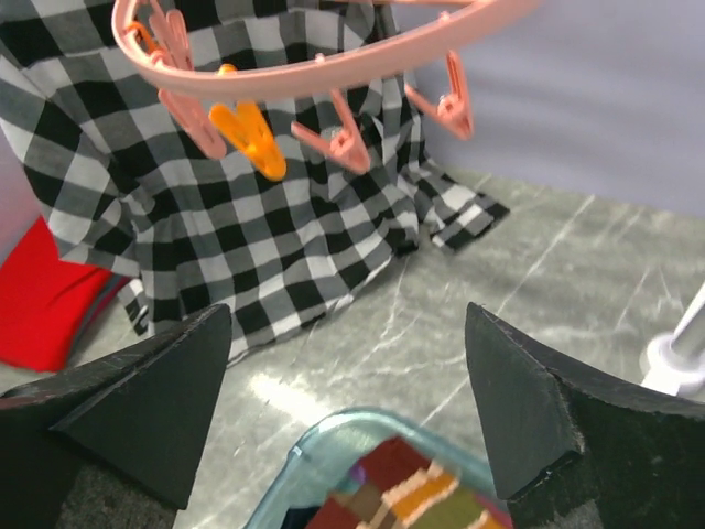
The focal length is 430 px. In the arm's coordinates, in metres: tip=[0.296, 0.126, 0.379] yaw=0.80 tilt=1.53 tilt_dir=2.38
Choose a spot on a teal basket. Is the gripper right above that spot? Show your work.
Teal basket: at (320, 463)
Going straight down, the gripper lands at: (432, 488)
Offset right in the picture ≈ -0.105 m
Offset up in the picture ≈ 0.023 m
Picture right, in the arm's axes = (cos(yaw), sin(yaw)) = (cos(0.80), sin(0.80)) = (0.697, 0.717)
Picture up, in the arm's axes = (-sin(yaw), cos(yaw)) = (-0.717, 0.697)
Move = offset right × picture right + offset up × picture up = -0.105 × (0.697, 0.717) + 0.023 × (-0.717, 0.697) = (-0.090, -0.059) m
New position = tip + move = (0.296, 0.126) + (-0.090, -0.059) = (0.206, 0.067) m
Distance to move = √((-0.090)² + (-0.059)²) = 0.108 m
Lined up (within 0.02 m)? 0.108 ≥ 0.02, so no
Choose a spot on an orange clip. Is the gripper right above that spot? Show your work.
Orange clip: at (243, 127)
Going straight down, the gripper lands at: (432, 488)
Offset right in the picture ≈ -0.073 m
Offset up in the picture ≈ 0.151 m
Picture right, in the arm's axes = (cos(yaw), sin(yaw)) = (cos(0.80), sin(0.80)) = (0.697, 0.717)
Picture up, in the arm's axes = (-sin(yaw), cos(yaw)) = (-0.717, 0.697)
Move = offset right × picture right + offset up × picture up = -0.073 × (0.697, 0.717) + 0.151 × (-0.717, 0.697) = (-0.159, 0.053) m
New position = tip + move = (0.296, 0.126) + (-0.159, 0.053) = (0.137, 0.179) m
Distance to move = √((-0.159)² + 0.053²) = 0.168 m
Lined up (within 0.02 m)? 0.168 ≥ 0.02, so no
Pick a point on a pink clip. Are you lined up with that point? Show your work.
Pink clip: at (346, 148)
Going straight down, the gripper lands at: (432, 488)
Offset right in the picture ≈ -0.011 m
Offset up in the picture ≈ 0.130 m
Picture right, in the arm's axes = (cos(yaw), sin(yaw)) = (cos(0.80), sin(0.80)) = (0.697, 0.717)
Picture up, in the arm's axes = (-sin(yaw), cos(yaw)) = (-0.717, 0.697)
Move = offset right × picture right + offset up × picture up = -0.011 × (0.697, 0.717) + 0.130 × (-0.717, 0.697) = (-0.101, 0.083) m
New position = tip + move = (0.296, 0.126) + (-0.101, 0.083) = (0.195, 0.209) m
Distance to move = √((-0.101)² + 0.083²) = 0.131 m
Lined up (within 0.02 m)? 0.131 ≥ 0.02, so no
